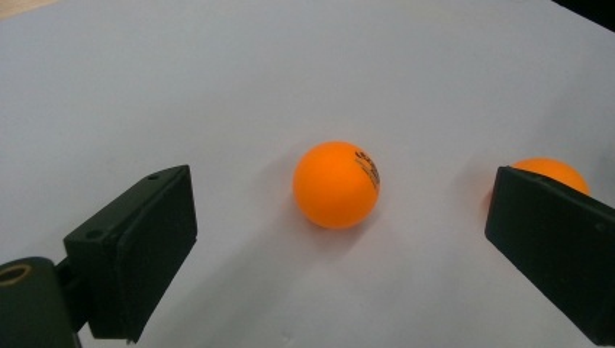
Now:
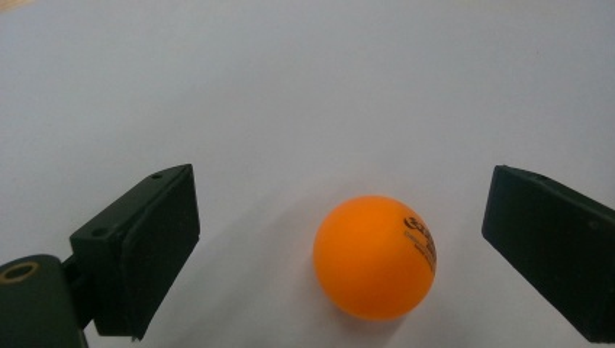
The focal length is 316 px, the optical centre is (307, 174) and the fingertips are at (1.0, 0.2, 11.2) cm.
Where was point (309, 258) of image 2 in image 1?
[290, 194]
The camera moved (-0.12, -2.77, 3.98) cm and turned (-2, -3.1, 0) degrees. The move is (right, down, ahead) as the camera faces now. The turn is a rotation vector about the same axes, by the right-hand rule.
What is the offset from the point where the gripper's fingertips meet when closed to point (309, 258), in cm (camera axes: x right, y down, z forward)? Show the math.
In image 1: (290, 194)
Lens distortion: small
Without the rotation = (290, 194) rotated by (2, 3.1, 0) degrees = (307, 183)
Disparity in y = 183 − 258 = -75 px
Pixels from centre = 183 − 174 = 9 px
Depth = (focal length × move down − pixels from centre × move ahead) / disparity = (316 × (-2.77) − 9 × 3.98) / (-75) = (-875.32 − 35.82) / (-75) = -911.14 / (-75) = 12.1 cm
Right of the camera = (x − centre x) × depth / focal length = (309 − 307) × 12.1 / 316 = 0.1 cm
Down from the camera = (y − centre y) × depth / focal length = (258 − 174) × 12.1 / 316 = 3.2 cm
From the fingertips = (right, down, depth) − fingertips = (0.1, 3.2, 12.1) − (1.0, 0.2, 11.2) = (-0.9, 3.0, 0.9) cm
Between the fingers? no
